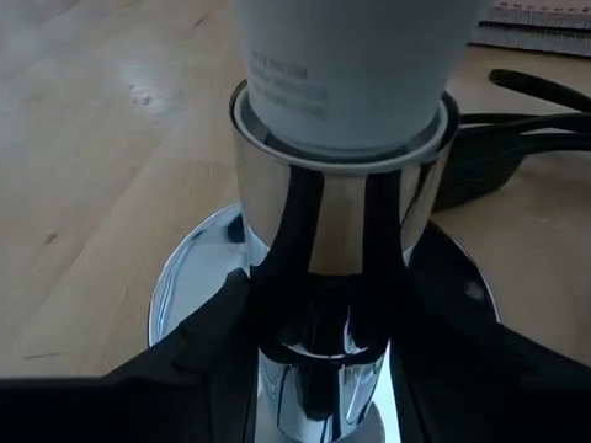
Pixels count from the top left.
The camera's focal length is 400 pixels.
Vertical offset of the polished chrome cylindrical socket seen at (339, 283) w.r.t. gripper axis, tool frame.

Up 0.7 in

